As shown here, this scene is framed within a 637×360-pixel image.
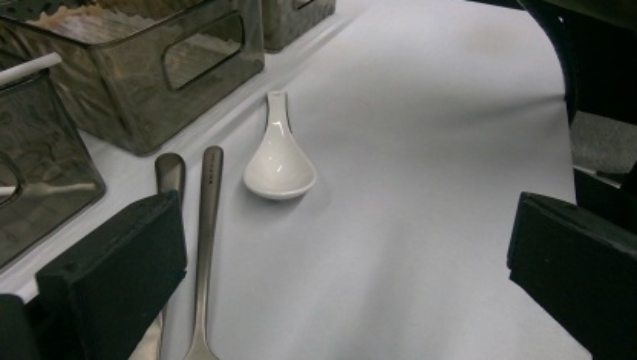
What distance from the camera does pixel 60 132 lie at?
16.2cm

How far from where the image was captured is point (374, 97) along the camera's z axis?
290mm

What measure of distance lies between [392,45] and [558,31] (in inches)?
6.01

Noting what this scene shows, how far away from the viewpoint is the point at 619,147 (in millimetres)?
1108

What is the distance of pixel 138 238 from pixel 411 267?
0.470 ft

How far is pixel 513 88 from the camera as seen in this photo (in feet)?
1.038

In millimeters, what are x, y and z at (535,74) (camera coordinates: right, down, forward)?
(221, -108, 338)

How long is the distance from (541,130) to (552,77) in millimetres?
105

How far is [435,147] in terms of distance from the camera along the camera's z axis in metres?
0.248

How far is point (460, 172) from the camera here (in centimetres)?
23.1

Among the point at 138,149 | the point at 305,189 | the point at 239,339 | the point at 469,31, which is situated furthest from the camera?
the point at 469,31

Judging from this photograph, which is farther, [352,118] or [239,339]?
[352,118]

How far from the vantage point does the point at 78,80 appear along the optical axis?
193mm

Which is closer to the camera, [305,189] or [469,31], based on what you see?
[305,189]

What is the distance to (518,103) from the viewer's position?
29.7 centimetres

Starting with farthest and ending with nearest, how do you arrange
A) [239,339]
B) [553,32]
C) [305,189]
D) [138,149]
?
[553,32], [138,149], [305,189], [239,339]

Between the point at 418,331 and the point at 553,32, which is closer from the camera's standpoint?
the point at 418,331

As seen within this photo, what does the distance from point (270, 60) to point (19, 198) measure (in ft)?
0.758

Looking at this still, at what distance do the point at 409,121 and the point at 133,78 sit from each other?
19.6 cm

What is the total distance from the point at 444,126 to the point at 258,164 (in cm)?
15.4

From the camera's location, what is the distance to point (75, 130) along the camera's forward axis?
0.170 meters

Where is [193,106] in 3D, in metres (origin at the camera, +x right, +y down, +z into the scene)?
(-0.091, -0.054, 0.242)

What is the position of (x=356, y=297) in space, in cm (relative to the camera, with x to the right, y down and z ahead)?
(1.8, 5.8, 16.4)
